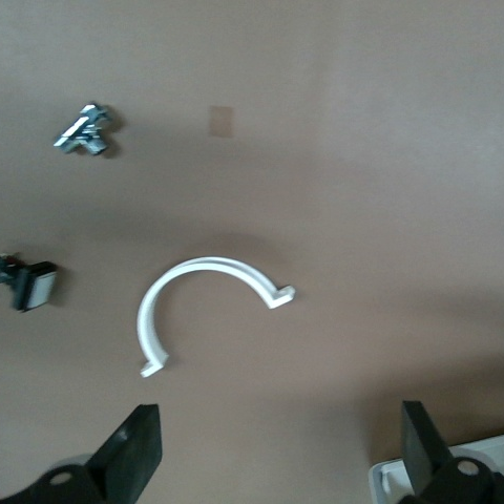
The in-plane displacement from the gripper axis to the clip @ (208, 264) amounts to 98 mm left and 30 mm up.
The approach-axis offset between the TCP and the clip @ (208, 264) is 276 mm.
